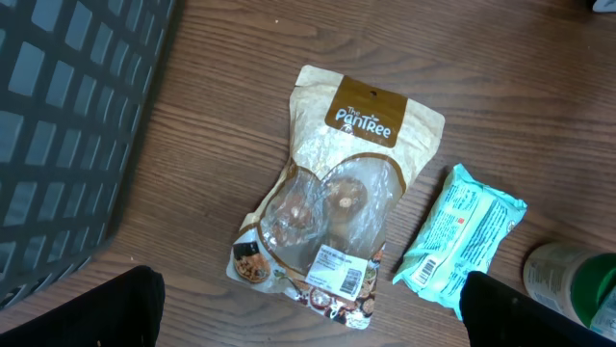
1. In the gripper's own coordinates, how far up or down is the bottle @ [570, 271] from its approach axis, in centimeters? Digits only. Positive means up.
-11.3
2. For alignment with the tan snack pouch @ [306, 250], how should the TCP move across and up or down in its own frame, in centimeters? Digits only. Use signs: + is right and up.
-0.2, -11.4
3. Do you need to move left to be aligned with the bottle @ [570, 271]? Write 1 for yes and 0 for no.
0
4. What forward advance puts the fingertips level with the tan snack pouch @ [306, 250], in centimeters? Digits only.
15.4
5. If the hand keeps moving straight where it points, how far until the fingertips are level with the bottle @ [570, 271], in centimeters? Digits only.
12.5
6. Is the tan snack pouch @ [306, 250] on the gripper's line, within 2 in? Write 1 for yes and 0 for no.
0
